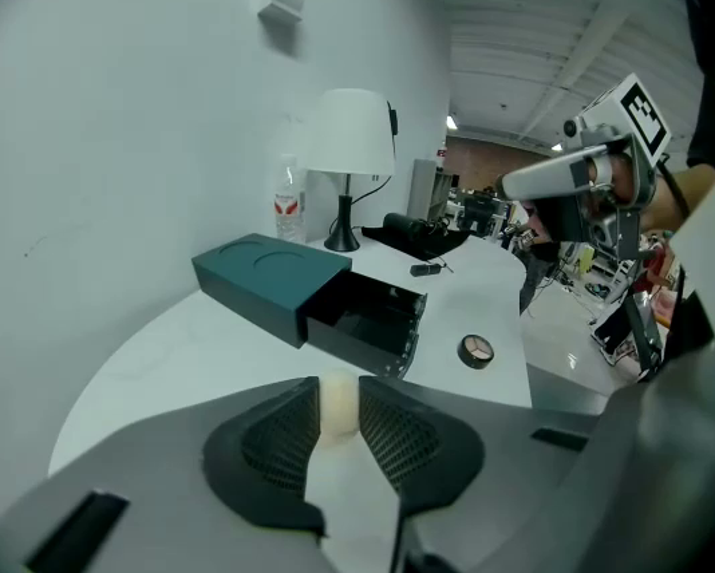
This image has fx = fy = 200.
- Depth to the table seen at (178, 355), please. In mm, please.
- The table seen at (178, 355) sits about 204 millimeters away.
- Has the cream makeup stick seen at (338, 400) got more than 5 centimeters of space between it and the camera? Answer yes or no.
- Yes
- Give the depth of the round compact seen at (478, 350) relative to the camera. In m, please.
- Approximately 0.255 meters.
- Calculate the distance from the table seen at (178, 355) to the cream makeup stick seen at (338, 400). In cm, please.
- Around 25.4 centimeters, point to point.
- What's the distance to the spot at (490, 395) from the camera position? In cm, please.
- Estimated at 21.3 centimeters.
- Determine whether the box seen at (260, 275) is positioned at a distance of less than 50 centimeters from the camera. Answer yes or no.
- Yes
